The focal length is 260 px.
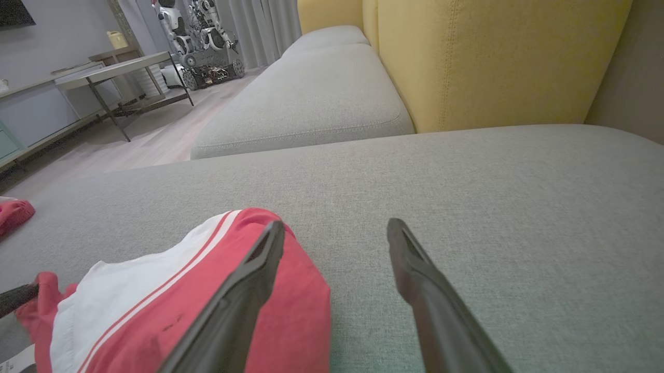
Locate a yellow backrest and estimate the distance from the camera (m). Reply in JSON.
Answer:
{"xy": [493, 52], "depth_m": 0.403}

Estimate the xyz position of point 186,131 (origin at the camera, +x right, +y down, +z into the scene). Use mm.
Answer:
(-1027, -540, 1785)

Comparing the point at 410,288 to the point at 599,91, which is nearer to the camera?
the point at 410,288

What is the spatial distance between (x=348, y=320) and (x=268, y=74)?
107.4cm

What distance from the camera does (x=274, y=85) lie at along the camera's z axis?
80.9cm

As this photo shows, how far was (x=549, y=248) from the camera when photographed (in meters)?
0.197

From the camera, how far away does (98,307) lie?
0.179 metres

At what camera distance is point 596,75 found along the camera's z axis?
16.38 inches

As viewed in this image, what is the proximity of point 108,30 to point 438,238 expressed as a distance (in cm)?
389.0

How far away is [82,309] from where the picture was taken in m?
0.179

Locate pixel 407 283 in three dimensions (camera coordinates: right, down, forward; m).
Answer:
(0.024, 0.024, 0.081)

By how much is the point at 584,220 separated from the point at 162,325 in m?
0.330

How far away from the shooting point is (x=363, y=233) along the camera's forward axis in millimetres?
236

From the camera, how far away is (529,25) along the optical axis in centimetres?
37.3

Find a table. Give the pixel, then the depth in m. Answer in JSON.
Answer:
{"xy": [122, 67], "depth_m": 1.686}

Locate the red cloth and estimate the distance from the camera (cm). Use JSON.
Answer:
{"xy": [156, 300], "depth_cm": 16.3}

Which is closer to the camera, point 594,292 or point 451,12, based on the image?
point 594,292

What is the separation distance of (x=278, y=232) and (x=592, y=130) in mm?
489

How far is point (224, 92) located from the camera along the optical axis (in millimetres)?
2526

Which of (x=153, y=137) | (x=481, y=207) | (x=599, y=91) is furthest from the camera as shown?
(x=153, y=137)
